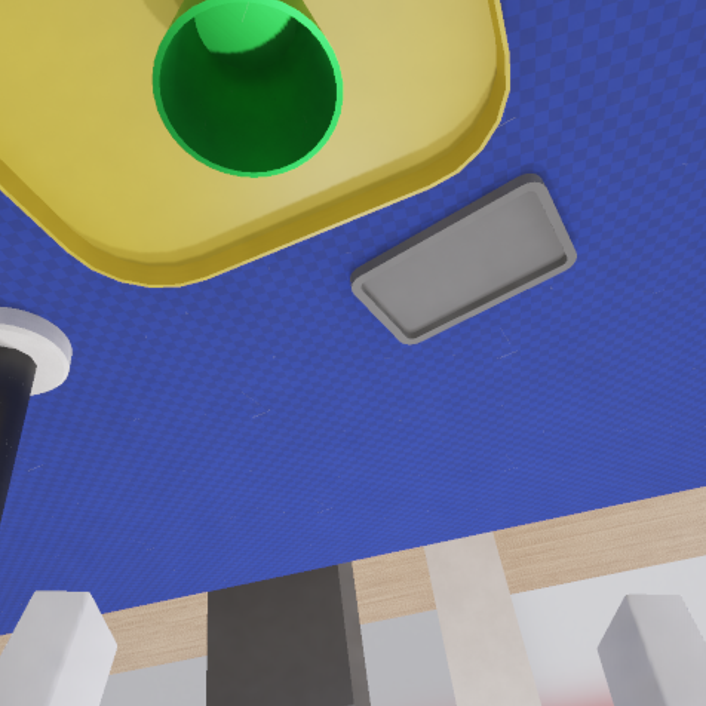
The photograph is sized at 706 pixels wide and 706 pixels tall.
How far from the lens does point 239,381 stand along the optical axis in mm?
570

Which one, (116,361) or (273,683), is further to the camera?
(273,683)

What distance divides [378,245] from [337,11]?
0.169m

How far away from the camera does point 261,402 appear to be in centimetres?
60.0

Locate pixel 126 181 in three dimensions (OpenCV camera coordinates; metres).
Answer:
(-0.143, -0.108, 0.392)

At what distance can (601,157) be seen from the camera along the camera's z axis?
429 millimetres

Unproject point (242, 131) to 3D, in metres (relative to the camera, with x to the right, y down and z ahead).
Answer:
(-0.057, -0.113, 0.318)

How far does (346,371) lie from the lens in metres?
0.579

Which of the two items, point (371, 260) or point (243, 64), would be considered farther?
point (371, 260)

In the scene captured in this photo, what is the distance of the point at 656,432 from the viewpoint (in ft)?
2.483

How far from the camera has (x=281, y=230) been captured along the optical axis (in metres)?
0.433

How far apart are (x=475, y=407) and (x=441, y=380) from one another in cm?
7.1

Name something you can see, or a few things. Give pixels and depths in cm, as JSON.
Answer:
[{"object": "cup", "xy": [246, 73], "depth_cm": 34.2}, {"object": "tray", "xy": [104, 141], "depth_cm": 36.9}]

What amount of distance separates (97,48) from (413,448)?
51.0cm

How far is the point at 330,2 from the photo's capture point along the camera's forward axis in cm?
32.7

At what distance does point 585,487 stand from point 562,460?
0.351 feet

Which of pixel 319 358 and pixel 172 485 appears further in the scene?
pixel 172 485

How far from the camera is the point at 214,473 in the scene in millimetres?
695
